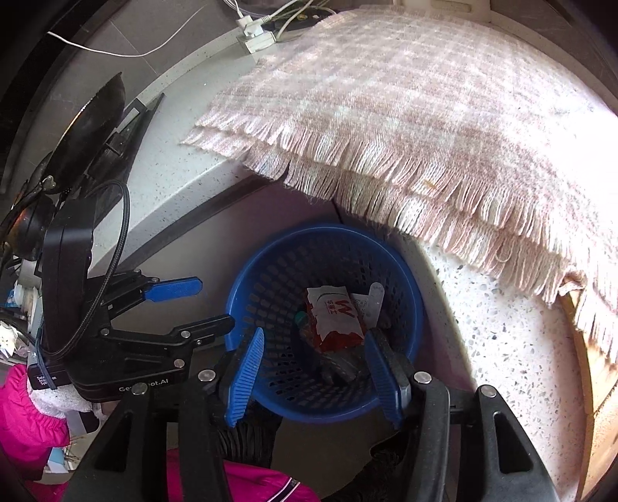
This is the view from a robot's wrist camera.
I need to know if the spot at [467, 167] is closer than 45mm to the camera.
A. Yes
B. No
B
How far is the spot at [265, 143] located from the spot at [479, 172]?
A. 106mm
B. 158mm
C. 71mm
B
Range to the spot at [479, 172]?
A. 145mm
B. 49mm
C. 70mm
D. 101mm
D
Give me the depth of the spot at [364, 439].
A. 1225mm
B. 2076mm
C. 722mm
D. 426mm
C
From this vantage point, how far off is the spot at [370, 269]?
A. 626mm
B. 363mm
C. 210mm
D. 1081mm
B
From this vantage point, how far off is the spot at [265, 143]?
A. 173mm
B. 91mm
A
